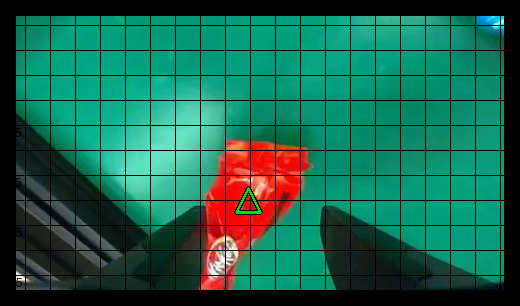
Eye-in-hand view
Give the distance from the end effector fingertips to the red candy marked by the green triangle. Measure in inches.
0.5 inches
